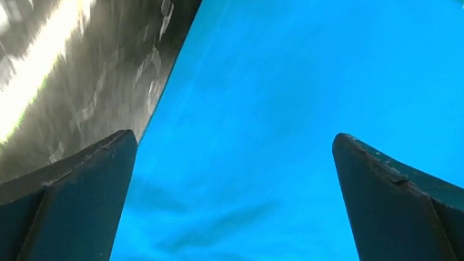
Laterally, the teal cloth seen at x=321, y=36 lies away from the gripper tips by 0.074m to the right.
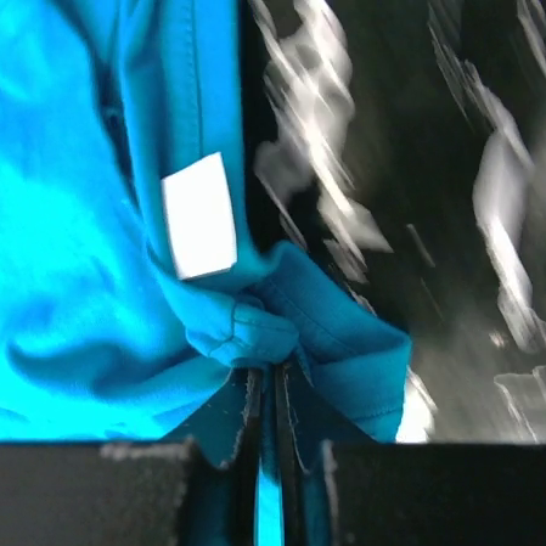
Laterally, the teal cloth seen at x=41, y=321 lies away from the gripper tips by 0.083m to the left.
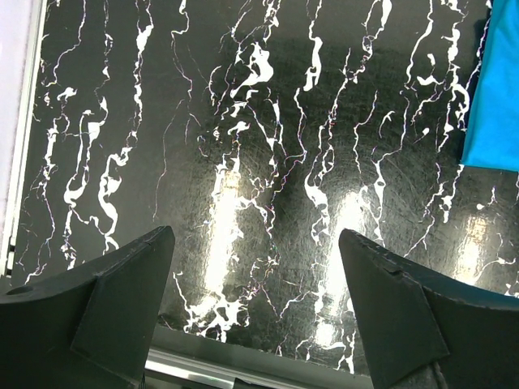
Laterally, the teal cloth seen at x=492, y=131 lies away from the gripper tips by 0.217m to the right.
